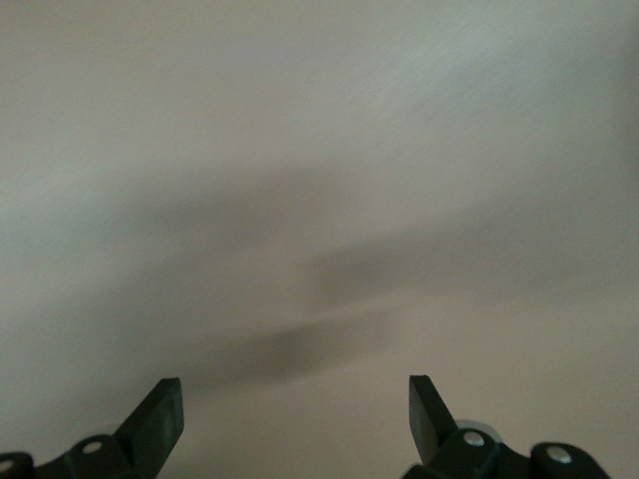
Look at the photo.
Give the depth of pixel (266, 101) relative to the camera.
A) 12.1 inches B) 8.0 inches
B
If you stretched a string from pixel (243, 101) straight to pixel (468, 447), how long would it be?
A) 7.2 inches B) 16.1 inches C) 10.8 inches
A
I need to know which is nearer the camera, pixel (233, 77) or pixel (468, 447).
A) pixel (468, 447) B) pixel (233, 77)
A
